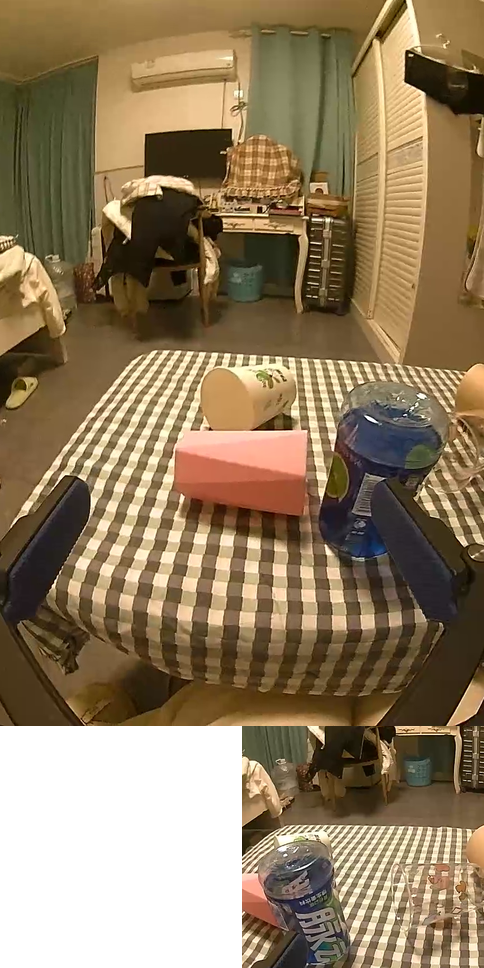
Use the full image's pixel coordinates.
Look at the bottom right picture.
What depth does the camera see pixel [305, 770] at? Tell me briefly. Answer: 2.92 m.
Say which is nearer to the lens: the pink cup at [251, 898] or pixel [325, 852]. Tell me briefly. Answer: Going with pixel [325, 852].
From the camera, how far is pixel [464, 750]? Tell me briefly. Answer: Looks like 2.10 m.
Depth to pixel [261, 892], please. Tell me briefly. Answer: About 0.27 m.
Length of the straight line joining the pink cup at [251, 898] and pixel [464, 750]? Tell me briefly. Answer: Straight line: 2.31 m.
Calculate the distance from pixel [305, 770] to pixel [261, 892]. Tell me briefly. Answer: I get 2.88 m.
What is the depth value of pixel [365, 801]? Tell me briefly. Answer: Around 2.35 m.
